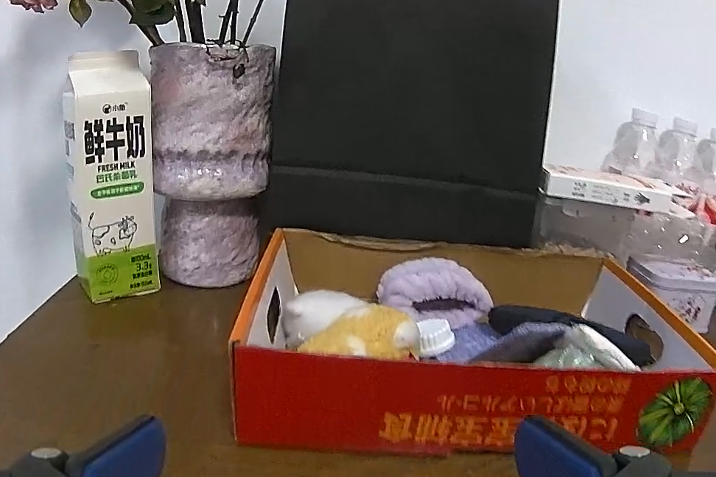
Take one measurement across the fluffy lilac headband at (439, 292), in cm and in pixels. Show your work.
Actual size ≈ 9.6 cm
Edge pixels: (389, 269), (487, 314)
Size in the image = sqrt((487 - 389)^2 + (314 - 269)^2) = 108 px
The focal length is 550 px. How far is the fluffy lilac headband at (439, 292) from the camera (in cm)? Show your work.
Distance from the camera = focal length * actual size / size in the image = 550 * 9.6 / 108 = 48.9 cm
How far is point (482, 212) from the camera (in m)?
0.505
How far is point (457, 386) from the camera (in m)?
0.301
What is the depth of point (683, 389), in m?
0.304
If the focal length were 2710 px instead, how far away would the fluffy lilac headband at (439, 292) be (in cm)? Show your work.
Distance from the camera = focal length * actual size / size in the image = 2710 * 9.6 / 108 = 240.9 cm
